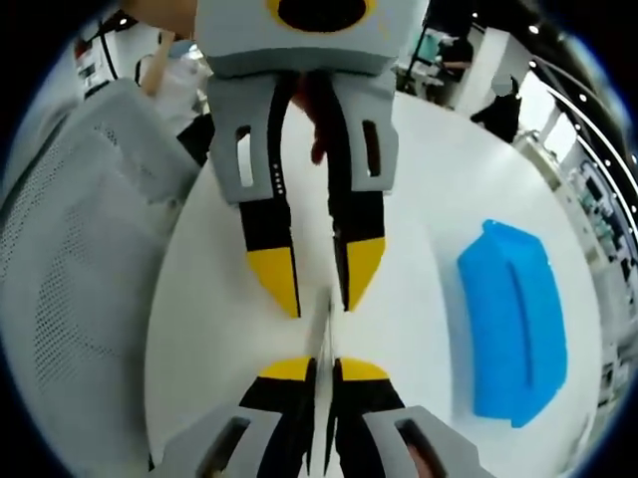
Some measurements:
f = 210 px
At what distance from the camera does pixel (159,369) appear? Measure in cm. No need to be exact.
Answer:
10 cm
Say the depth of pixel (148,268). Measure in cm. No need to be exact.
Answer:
15 cm
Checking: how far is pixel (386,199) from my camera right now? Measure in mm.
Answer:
204 mm
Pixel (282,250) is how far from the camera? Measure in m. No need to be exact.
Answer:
0.10 m
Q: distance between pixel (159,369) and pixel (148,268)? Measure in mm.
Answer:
94 mm
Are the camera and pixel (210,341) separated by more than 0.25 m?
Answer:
no
